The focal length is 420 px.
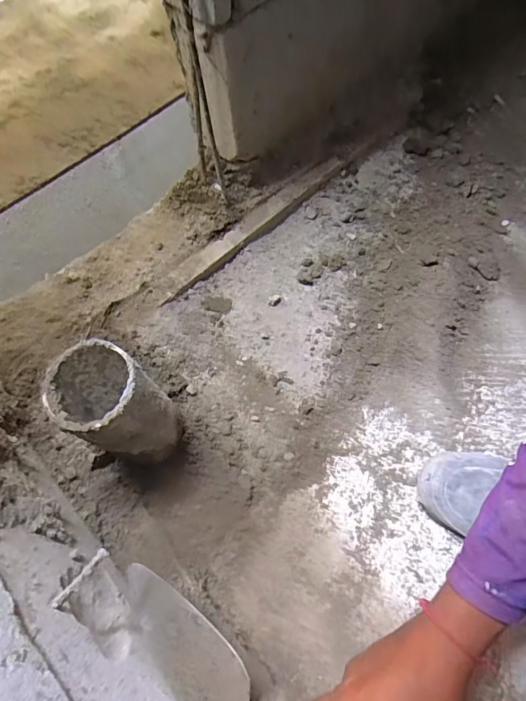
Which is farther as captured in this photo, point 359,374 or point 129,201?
point 129,201

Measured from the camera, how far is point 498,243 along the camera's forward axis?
25.74 inches

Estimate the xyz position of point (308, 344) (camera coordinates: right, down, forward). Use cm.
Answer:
(6.7, -0.9, 61.7)

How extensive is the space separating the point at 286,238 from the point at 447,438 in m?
0.390

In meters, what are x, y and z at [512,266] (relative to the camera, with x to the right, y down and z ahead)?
(0.374, -0.126, 0.636)

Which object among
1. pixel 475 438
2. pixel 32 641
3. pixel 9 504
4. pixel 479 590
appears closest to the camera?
pixel 32 641

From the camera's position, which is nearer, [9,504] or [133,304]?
[9,504]

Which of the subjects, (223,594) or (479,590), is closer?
(479,590)

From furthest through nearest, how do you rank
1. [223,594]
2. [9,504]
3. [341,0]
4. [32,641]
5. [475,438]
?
[341,0], [475,438], [223,594], [9,504], [32,641]

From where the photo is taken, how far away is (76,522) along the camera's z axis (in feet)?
1.449

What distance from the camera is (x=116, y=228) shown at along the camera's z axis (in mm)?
1890

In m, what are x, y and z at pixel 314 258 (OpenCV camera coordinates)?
(0.082, -0.147, 0.678)

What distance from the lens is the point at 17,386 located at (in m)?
0.547

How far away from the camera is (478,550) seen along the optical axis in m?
0.314

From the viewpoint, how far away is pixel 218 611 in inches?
18.00

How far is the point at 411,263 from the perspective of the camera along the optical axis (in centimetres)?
63.3

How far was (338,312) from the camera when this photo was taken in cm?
63.7

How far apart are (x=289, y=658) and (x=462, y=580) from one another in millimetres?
246

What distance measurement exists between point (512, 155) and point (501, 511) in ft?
2.052

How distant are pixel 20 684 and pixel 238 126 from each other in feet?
2.111

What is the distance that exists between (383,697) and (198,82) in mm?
657

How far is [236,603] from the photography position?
47.6 centimetres

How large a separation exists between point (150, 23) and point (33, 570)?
99.4 cm
